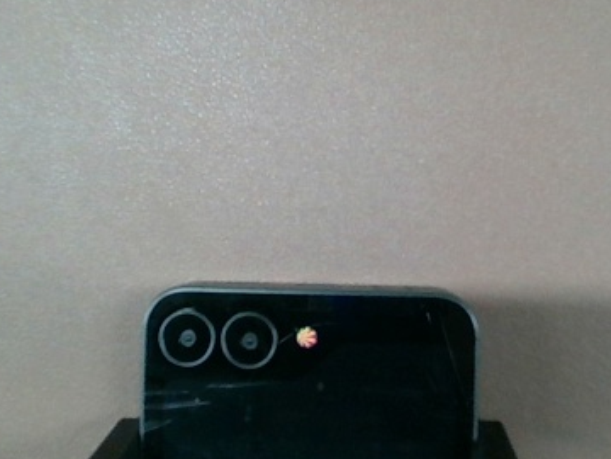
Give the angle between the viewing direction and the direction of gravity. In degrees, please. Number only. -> 6
